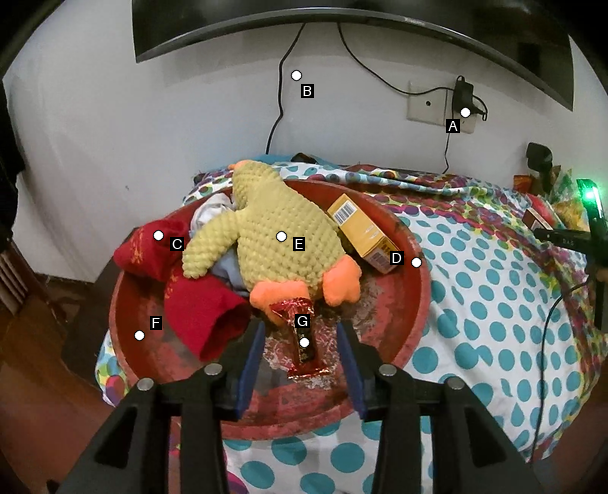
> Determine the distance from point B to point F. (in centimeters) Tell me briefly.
Roughly 48.5 centimetres.
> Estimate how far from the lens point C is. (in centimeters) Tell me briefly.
It's about 17.5 centimetres away.
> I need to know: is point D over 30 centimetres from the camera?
No.
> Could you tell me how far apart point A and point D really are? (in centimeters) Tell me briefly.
Roughly 36.6 centimetres.
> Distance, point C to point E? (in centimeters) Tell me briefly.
My estimate is 10.9 centimetres.
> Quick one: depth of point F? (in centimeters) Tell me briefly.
18.9 centimetres.
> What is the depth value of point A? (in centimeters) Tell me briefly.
29.6 centimetres or so.
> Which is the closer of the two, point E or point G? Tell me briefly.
Point G is in front.
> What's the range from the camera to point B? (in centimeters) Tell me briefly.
Somewhere near 34.4 centimetres.
